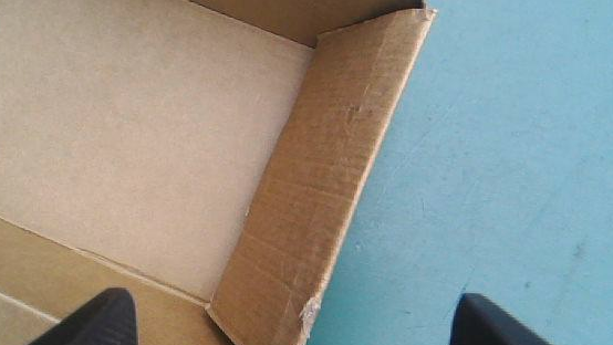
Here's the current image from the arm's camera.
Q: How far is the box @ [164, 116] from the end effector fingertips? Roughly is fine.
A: 25 cm
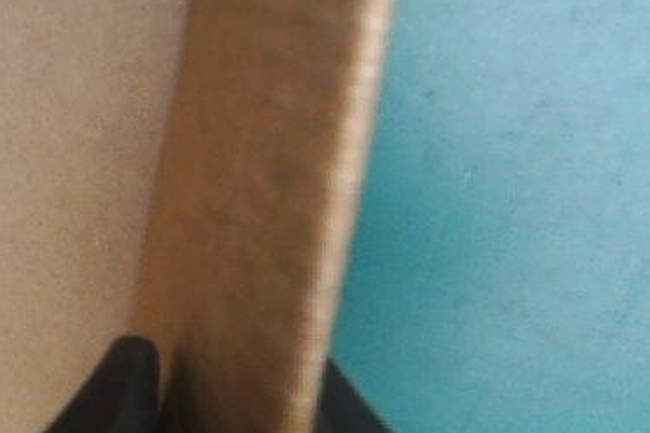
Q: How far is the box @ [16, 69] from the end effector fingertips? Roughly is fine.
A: 10 cm
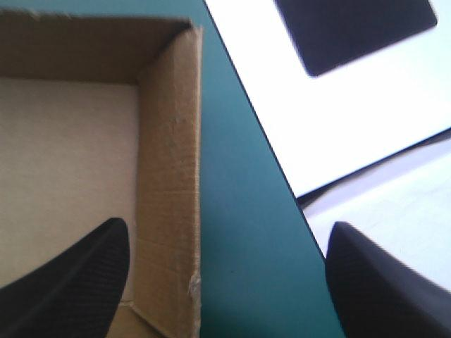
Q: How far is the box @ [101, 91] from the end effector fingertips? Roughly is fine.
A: 19 cm
